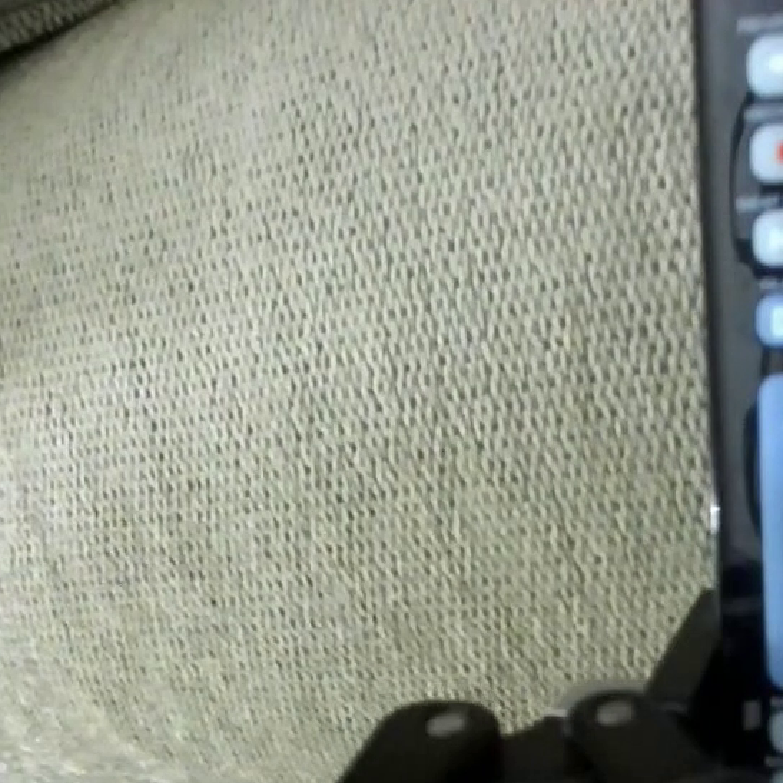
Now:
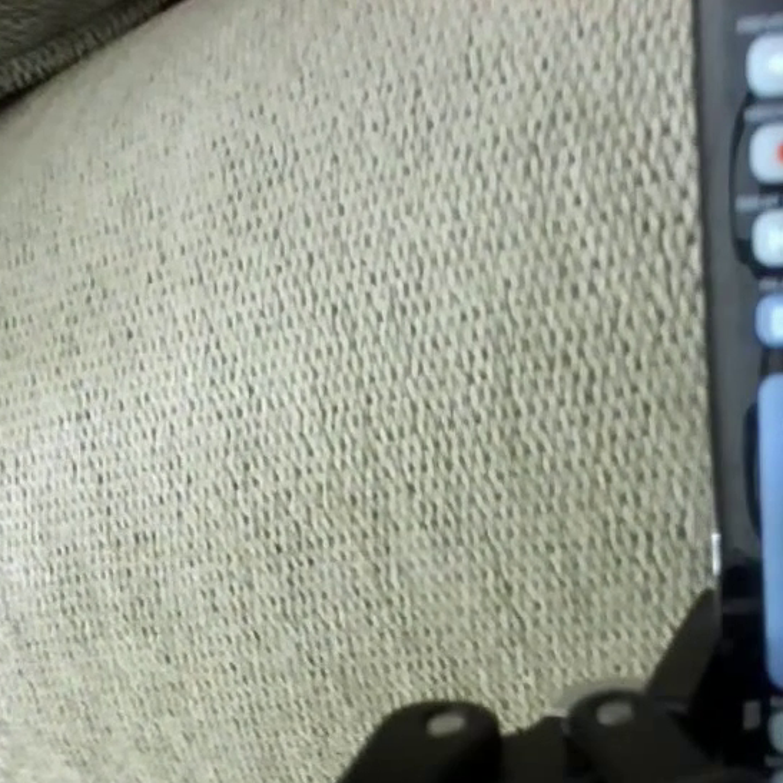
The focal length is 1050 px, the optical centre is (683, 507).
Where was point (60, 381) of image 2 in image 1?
[114, 328]
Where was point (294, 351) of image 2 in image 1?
[366, 310]
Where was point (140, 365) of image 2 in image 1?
[202, 317]
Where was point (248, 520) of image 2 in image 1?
[309, 470]
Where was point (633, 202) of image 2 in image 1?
hidden
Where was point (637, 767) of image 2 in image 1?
on the gripper
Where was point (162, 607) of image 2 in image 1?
[212, 552]
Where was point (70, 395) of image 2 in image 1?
[125, 343]
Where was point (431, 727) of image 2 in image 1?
on the gripper
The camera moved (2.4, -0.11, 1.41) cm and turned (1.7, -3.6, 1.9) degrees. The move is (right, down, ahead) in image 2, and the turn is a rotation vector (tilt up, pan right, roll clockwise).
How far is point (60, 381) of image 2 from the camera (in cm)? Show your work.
In image 1: (114, 328)
Lens distortion: small
Corrected for the turn = (114, 328) rotated by (-1.7, 3.6, -1.9) degrees = (194, 382)
Disparity in x = 194 − 60 = 134 px
Pixels from centre = 194 − 683 = -489 px
Depth = (focal length × move right − pixels from centre × move ahead) ÷ disparity = (1050 × 2.4 − (-489) × 1.41) ÷ 134 = (2520 − (-689.49)) ÷ 134 = 3209.49 ÷ 134 = 24.0 cm
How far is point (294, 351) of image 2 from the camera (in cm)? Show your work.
In image 1: (366, 310)
Lens distortion: small
Corrected for the turn = (366, 310) rotated by (-1.7, 3.6, -1.9) degrees = (432, 354)
Disparity in x = 432 − 294 = 138 px
Pixels from centre = 432 − 683 = -251 px
Depth = (focal length × move right − pixels from centre × move ahead) ÷ disparity = (1050 × 2.4 − (-251) × 1.41) ÷ 138 = (2520 − (-353.91)) ÷ 138 = 2873.91 ÷ 138 = 20.8 cm
